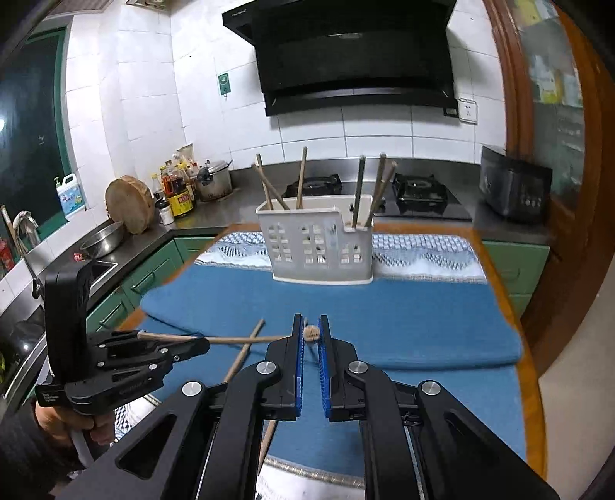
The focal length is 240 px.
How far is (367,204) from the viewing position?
39.2 cm

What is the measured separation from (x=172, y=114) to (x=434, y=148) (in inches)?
58.07

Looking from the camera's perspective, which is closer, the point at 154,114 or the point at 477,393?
the point at 477,393

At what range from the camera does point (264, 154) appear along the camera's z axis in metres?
1.209

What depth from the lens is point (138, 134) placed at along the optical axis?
0.922 metres

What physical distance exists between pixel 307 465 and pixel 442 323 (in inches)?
10.44

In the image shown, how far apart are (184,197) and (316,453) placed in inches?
45.18

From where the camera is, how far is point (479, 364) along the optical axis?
0.731ft

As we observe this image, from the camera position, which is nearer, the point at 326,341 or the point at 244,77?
the point at 326,341

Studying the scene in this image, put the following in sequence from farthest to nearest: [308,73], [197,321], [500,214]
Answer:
[308,73]
[500,214]
[197,321]

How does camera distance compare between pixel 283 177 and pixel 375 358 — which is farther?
pixel 283 177

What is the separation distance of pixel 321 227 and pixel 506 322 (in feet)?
1.109

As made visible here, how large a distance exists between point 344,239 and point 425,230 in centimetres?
34.6

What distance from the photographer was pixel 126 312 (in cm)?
69.8

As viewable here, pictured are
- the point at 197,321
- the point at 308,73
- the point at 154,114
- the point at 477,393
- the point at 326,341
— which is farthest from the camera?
the point at 154,114

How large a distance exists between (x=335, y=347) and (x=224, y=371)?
0.898 ft

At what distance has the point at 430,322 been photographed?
306 mm

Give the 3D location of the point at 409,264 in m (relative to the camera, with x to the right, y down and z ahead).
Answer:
(0.203, 0.027, 0.441)

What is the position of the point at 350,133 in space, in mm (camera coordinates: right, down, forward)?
(205, -561, 1040)

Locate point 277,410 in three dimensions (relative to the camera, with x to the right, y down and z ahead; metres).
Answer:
(-0.010, 0.051, 0.063)

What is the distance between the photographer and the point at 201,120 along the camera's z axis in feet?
3.855

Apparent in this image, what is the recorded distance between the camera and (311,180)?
1.026 metres

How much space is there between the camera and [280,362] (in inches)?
3.31
